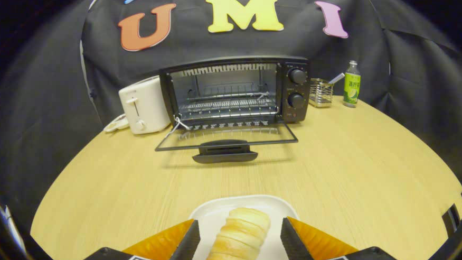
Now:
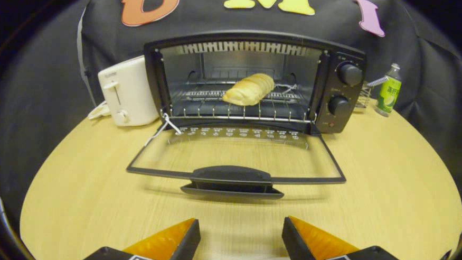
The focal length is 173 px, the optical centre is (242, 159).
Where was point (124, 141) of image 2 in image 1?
[141, 146]
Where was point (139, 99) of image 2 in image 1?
[154, 110]
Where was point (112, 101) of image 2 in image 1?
[131, 114]
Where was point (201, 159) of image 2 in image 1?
hidden
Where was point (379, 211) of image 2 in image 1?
[341, 166]
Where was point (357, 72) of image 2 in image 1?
[302, 73]
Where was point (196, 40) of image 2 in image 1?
[192, 67]
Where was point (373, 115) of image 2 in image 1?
[340, 108]
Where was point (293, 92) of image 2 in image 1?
[266, 97]
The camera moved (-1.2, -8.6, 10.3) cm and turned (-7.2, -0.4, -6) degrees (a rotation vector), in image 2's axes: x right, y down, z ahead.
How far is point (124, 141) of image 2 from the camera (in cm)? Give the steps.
In image 1: (141, 146)
Lens distortion: too large to triangulate
Depth by eye ~ 28.9 cm
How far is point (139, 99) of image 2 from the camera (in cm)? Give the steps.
In image 1: (154, 110)
Lens distortion: too large to triangulate
Depth by eye ~ 26.5 cm
